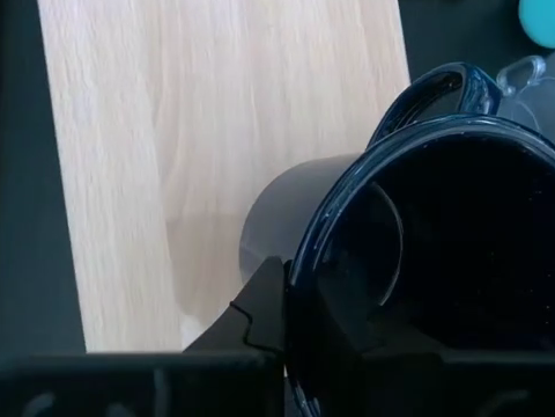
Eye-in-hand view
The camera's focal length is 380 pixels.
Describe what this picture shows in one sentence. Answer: A black gripper is at the rim of a dark blue mug, with a light wooden board on a dark surface below and part of a teal object in the top right corner.
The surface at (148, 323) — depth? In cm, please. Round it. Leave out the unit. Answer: 17
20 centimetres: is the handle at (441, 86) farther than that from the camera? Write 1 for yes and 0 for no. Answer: 0
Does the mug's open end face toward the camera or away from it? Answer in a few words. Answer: Toward the camera
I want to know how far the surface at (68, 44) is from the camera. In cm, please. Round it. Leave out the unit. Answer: 17
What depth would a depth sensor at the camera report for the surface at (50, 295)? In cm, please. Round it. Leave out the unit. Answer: 29
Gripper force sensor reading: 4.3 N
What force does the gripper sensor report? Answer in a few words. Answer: 4.3 N
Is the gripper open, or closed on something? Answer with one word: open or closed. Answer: Closed
